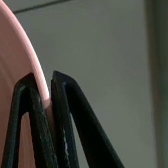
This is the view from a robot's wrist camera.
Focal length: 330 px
- depth at the point at (153, 63): 31.6 cm
- the point at (80, 38) depth (from camera): 35.5 cm
- lens-to-point at (128, 3) distance: 32.3 cm
- the point at (136, 59) distance to camera: 32.4 cm
- the point at (111, 19) depth value: 33.4 cm
- distance from camera to the point at (161, 21): 31.2 cm
